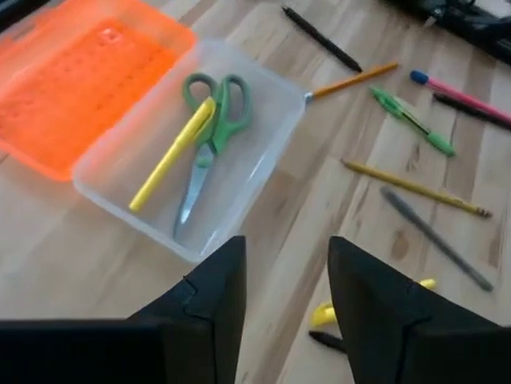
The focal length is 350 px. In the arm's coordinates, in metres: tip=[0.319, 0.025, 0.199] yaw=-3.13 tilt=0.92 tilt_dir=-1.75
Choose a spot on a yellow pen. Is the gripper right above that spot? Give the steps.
Yellow pen: at (171, 155)
Where the gripper would land: (214, 345)
Offset right in the image: about -0.054 m
Offset up in the image: about 0.159 m
Image right, in the arm's axes = (cos(yaw), sin(yaw)) = (cos(-3.13), sin(-3.13)) = (-1.000, -0.012)
Image up, in the arm's axes = (-sin(yaw), cos(yaw)) = (0.012, -1.000)
Move = offset right * image right + offset up * image up = -0.054 * (-1.000, -0.012) + 0.159 * (0.012, -1.000) = (0.056, -0.158) m
New position = tip + move = (0.319, 0.025) + (0.056, -0.158) = (0.375, -0.133) m
Length of the move = sqrt(0.056^2 + (-0.158)^2) = 0.168 m
Lined up (within 0.02 m)? 0.168 >= 0.02, so no
